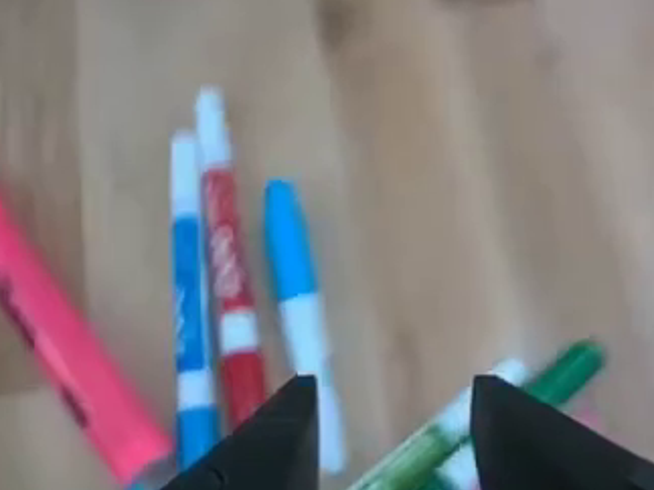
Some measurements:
### Where along the depth axis is point [302, 310], counting from the camera? Tell me briefly.
About 7.5 inches.

### Depth reading at the green marker seen at [432, 458]? Tell me briefly.
That's 7.0 inches.

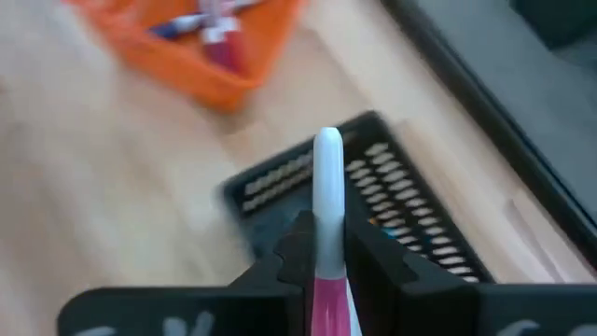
### Where along the depth axis is point [172, 203], counting from the camera? Tell me briefly.
About 7.3 inches.

### Depth reading at the pink-and-white marker seen at [327, 186]? Tell me briefly.
That's 4.1 inches.

